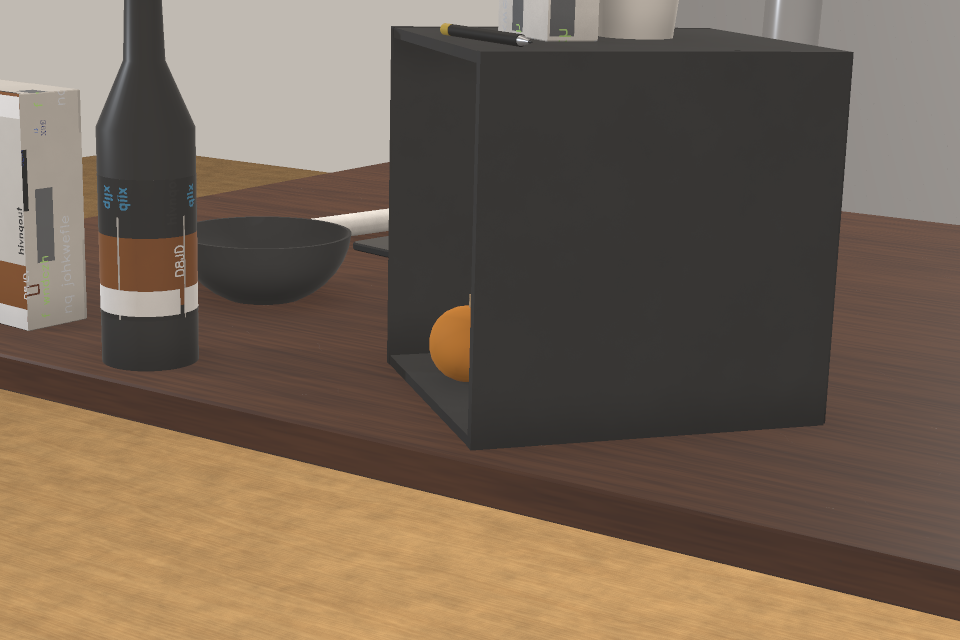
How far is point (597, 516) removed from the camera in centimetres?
105.8

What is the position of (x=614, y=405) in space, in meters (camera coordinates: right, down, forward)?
(0.093, 0.059, 1.149)

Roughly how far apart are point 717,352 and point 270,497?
216.2cm

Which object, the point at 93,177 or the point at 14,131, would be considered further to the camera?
the point at 93,177

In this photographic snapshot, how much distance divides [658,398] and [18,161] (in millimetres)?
581

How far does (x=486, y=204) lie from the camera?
108.7 centimetres

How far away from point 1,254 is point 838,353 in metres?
0.713

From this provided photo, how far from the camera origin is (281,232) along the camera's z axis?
162.0 centimetres

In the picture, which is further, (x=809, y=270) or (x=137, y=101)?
(x=137, y=101)

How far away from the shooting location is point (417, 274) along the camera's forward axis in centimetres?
132.4

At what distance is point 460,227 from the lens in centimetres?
132.5

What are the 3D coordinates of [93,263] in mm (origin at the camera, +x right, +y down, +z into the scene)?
(-390, -57, 1683)

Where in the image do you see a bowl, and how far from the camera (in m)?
(269, 265), 1.474 m

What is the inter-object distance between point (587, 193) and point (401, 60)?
246 millimetres

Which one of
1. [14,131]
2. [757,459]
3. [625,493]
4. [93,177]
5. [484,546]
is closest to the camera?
[625,493]

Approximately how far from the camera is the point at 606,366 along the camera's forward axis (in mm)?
1140

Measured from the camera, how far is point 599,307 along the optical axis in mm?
1128

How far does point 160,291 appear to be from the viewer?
1.285 m
